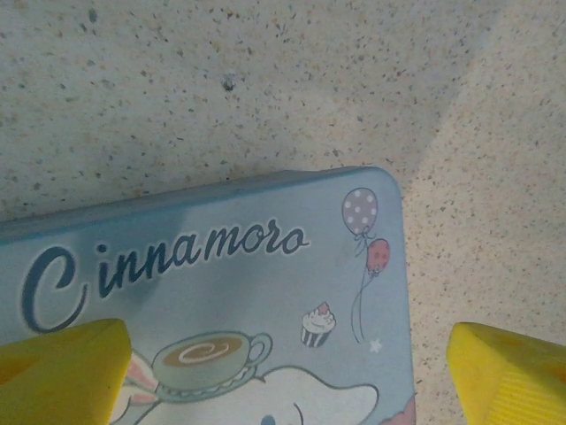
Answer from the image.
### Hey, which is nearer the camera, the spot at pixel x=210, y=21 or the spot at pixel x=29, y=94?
spot at pixel x=29, y=94

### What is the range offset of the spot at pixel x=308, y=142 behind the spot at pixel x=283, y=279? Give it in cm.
8.1

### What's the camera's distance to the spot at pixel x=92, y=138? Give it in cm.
15.4

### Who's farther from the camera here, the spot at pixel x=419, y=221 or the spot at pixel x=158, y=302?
spot at pixel x=419, y=221

